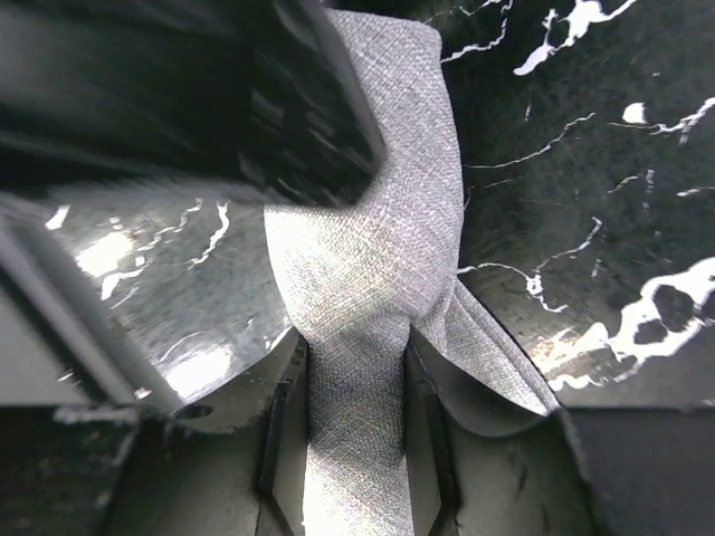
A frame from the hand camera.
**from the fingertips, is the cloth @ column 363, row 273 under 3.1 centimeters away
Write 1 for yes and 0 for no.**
0

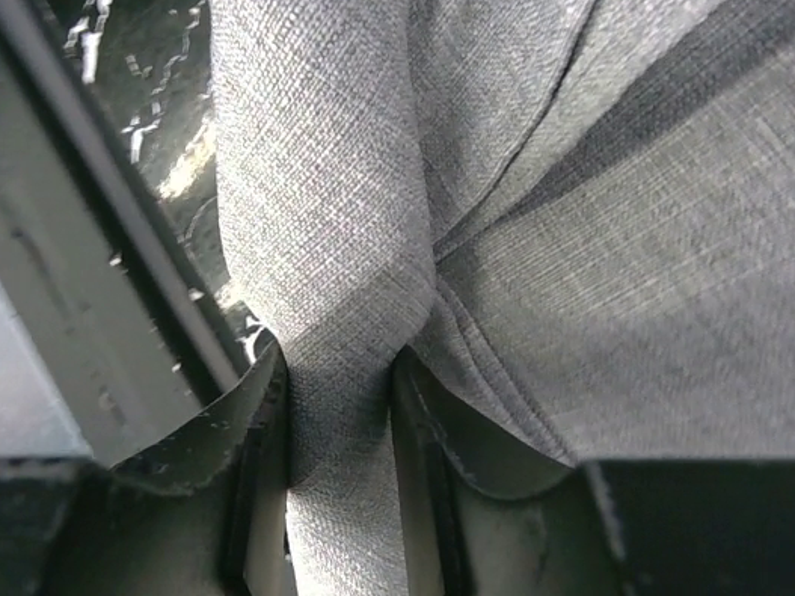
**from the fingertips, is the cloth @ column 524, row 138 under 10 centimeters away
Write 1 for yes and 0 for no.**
1

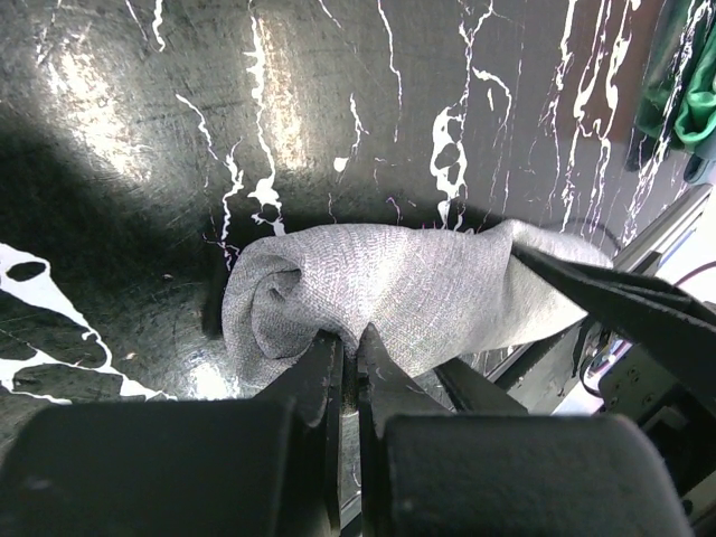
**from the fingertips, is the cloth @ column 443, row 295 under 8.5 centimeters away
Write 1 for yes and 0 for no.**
1

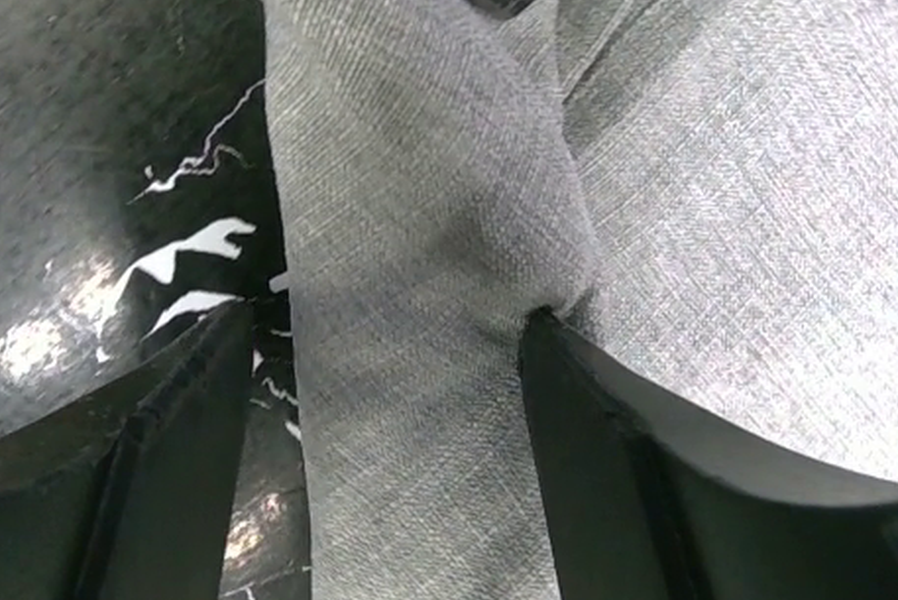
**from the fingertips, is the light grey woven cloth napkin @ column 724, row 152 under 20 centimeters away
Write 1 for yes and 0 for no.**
1

